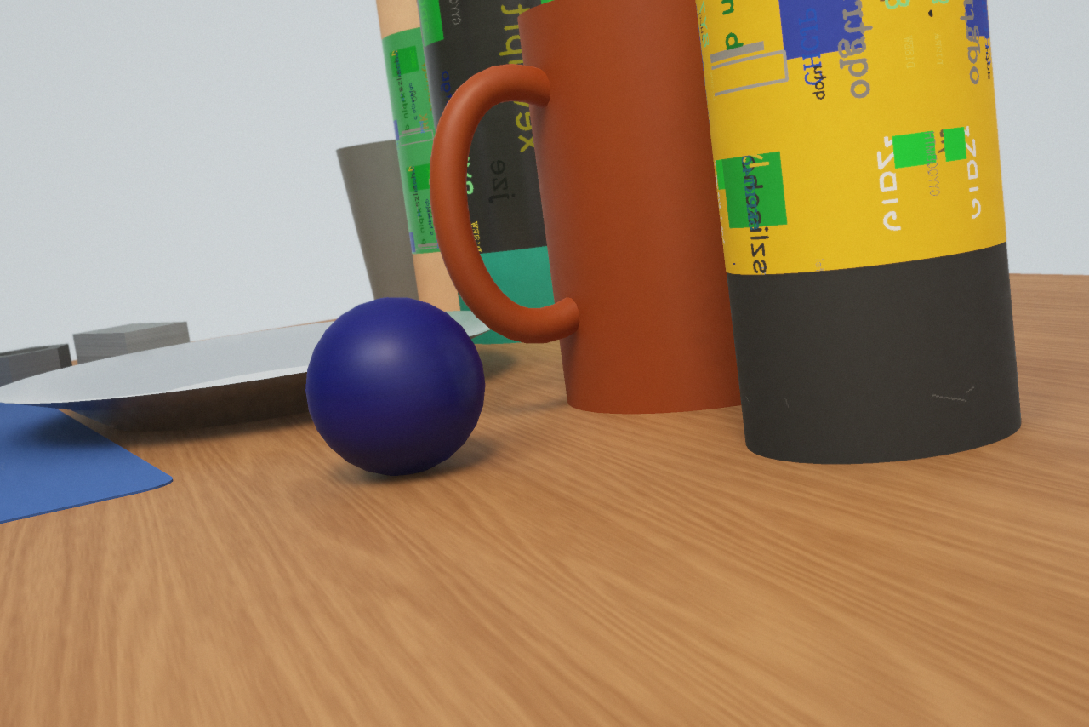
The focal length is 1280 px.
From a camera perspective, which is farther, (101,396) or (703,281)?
(101,396)

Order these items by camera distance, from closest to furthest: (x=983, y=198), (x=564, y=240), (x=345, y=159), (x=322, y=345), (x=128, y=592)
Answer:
1. (x=128, y=592)
2. (x=983, y=198)
3. (x=322, y=345)
4. (x=564, y=240)
5. (x=345, y=159)

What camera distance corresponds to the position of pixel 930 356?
25.6cm

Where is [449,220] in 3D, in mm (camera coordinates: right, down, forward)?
(-25, -38, 340)

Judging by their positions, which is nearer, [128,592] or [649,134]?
[128,592]

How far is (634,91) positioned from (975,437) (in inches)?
5.10

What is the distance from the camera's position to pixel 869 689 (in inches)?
5.95

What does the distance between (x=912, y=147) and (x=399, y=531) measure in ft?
0.41

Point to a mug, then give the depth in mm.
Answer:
[607,205], 342 mm

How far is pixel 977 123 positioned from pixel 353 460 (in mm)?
156

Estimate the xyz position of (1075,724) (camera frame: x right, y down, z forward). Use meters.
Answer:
(0.056, 0.038, 0.136)

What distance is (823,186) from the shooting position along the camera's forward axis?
0.832 ft

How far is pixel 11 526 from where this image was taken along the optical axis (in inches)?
12.19

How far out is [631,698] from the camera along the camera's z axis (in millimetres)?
158

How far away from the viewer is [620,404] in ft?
1.15

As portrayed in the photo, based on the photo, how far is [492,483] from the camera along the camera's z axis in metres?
0.29

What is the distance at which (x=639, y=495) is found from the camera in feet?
0.85

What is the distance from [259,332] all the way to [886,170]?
37.0cm
